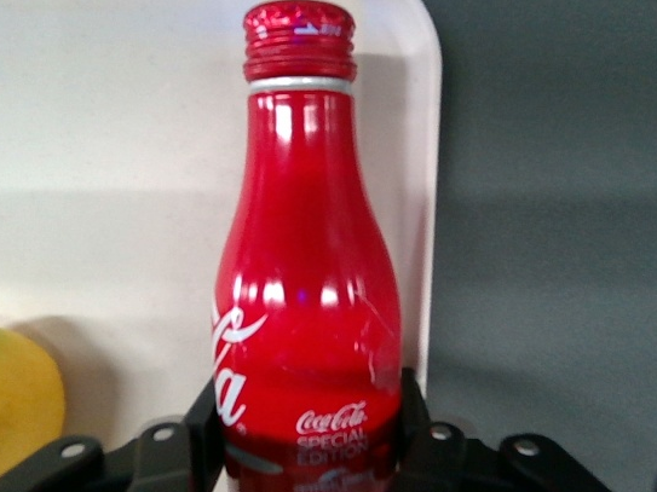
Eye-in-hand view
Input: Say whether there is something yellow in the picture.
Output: Yes, there is.
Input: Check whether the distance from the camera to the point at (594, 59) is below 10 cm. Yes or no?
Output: no
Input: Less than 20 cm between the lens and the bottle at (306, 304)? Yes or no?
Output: yes
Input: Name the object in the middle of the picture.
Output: A red Coca-Cola bottle
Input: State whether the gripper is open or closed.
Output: Open, around the bottle
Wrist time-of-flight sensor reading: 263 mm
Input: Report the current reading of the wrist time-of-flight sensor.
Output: 263 mm
